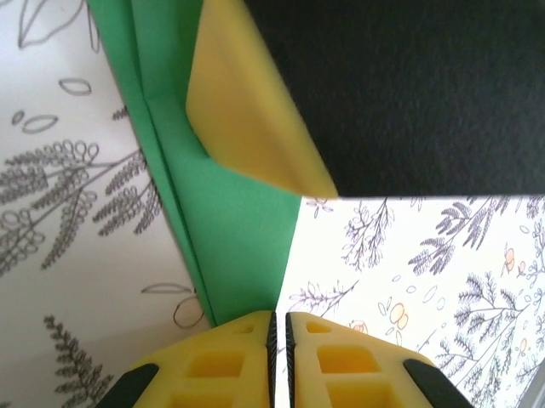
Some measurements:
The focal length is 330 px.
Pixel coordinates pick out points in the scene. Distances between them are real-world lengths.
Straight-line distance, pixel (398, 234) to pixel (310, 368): 8.3 centimeters.
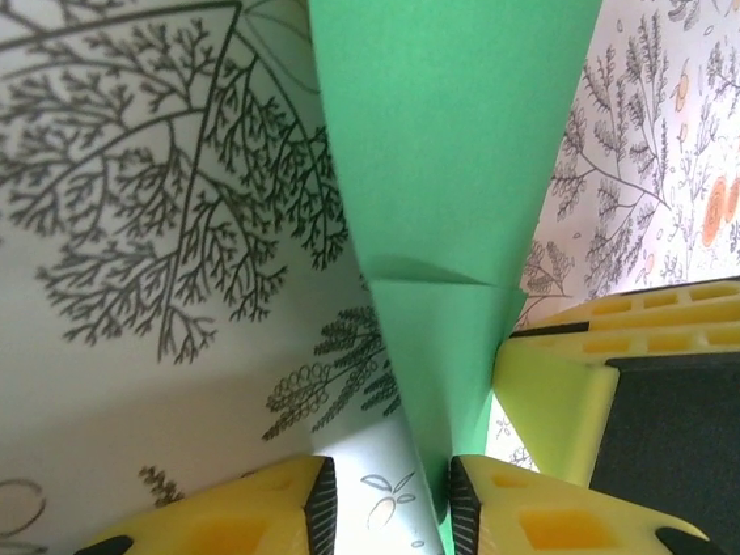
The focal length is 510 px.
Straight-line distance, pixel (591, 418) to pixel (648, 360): 1.6 centimeters.
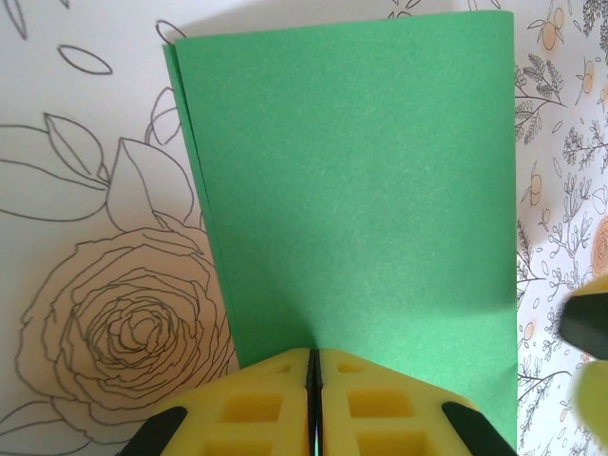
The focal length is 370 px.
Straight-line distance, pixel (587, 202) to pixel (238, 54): 20.9 centimeters.
